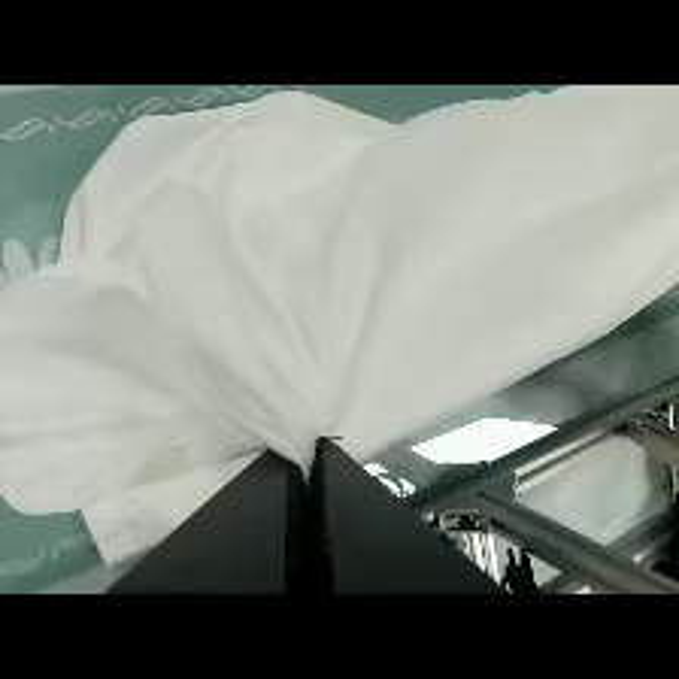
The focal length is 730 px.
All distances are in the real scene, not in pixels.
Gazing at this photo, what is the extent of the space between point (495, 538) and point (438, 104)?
12.14 inches

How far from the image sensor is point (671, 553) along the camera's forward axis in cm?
66.7

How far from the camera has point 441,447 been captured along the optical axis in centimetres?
53.8

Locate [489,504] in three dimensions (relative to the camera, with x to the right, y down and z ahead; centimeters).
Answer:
(12.5, 11.1, 52.6)

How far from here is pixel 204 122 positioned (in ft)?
1.36

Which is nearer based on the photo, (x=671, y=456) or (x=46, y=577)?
(x=46, y=577)

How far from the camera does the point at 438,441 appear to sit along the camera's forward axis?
1.758ft

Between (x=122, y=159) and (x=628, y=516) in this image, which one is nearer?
(x=122, y=159)

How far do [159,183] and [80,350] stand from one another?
10.2cm

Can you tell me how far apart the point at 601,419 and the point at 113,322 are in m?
0.41

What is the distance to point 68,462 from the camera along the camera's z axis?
0.40 metres

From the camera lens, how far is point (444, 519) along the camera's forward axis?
52.4 cm

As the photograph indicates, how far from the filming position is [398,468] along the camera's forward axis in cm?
52.3

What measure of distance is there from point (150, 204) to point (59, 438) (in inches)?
5.41

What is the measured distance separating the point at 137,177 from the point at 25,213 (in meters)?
0.06

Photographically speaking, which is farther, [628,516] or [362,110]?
[628,516]

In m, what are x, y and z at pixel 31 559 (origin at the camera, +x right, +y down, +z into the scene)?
(-0.161, 0.118, 0.412)

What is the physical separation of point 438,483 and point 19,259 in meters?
0.33

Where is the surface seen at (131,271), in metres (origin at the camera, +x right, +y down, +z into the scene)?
(-0.101, -0.044, 0.400)

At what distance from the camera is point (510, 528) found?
49.9 cm

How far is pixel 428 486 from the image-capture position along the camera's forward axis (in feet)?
1.77
